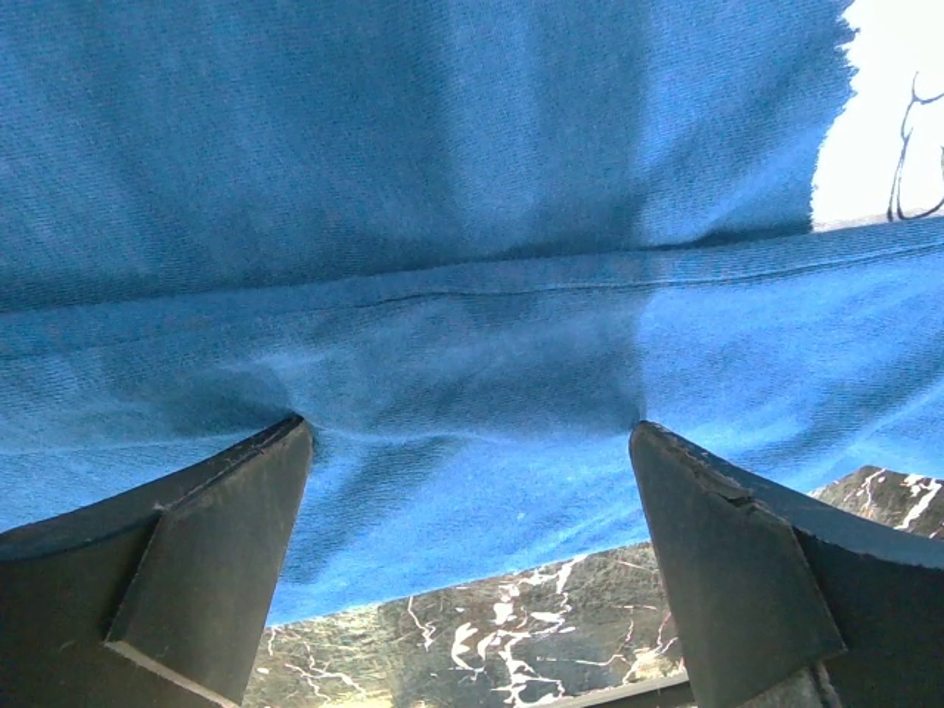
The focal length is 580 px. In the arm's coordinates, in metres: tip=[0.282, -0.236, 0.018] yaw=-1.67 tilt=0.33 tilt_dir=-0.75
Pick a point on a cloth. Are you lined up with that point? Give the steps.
Cloth: at (443, 177)
Where the gripper would land: (465, 430)
Offset right in the picture: about -0.004 m
Offset up in the picture: about 0.065 m
Picture right, in the arm's axes = (cos(yaw), sin(yaw)) = (cos(-1.67), sin(-1.67)) = (-0.099, -0.995)
Picture up, in the arm's axes = (-sin(yaw), cos(yaw)) = (0.995, -0.099)
Move = offset right * picture right + offset up * picture up = -0.004 * (-0.099, -0.995) + 0.065 * (0.995, -0.099) = (0.065, -0.002) m
New position = tip + move = (0.282, -0.236) + (0.065, -0.002) = (0.347, -0.238) m
Distance to move = sqrt(0.065^2 + (-0.002)^2) = 0.065 m
Lined up (within 0.02 m)? 0.065 >= 0.02, so no
